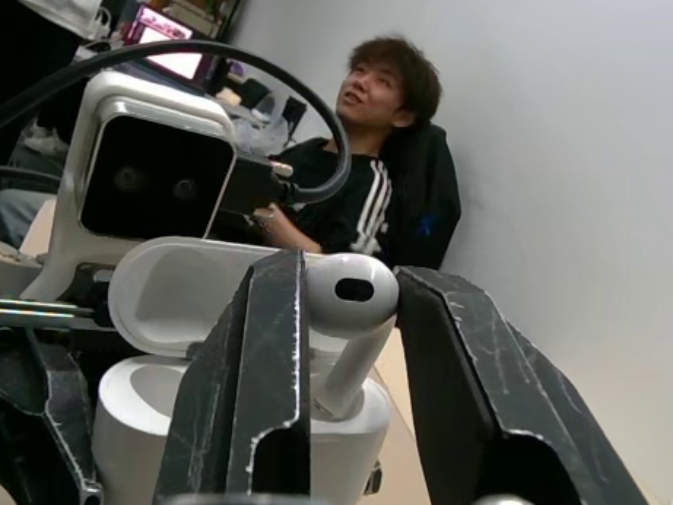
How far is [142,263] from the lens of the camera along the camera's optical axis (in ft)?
0.476

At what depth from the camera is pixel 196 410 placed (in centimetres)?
6.2

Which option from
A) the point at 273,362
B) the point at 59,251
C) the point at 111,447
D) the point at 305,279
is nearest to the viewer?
the point at 273,362

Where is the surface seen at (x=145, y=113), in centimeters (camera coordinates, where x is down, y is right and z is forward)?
(-3.8, -5.3, 15.7)

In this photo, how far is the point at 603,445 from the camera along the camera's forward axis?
6.3cm

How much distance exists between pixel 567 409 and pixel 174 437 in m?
0.043

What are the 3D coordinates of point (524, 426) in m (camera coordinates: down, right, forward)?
(0.018, 0.020, 0.062)

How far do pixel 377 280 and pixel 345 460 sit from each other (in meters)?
0.039

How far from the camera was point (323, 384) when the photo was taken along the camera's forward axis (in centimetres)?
11.6

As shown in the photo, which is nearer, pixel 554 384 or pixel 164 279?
pixel 554 384

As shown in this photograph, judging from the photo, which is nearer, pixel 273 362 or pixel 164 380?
pixel 273 362

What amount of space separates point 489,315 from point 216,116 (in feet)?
0.405

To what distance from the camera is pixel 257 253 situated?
0.163m

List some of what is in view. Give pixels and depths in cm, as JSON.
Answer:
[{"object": "earbuds", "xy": [346, 318], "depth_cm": 9.5}, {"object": "open white case", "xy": [136, 457], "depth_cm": 10.6}]

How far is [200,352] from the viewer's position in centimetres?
7.0

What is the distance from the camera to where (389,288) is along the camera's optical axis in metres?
0.096

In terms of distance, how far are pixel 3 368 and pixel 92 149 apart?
6.5 centimetres

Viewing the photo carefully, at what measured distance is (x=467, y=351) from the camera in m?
0.071
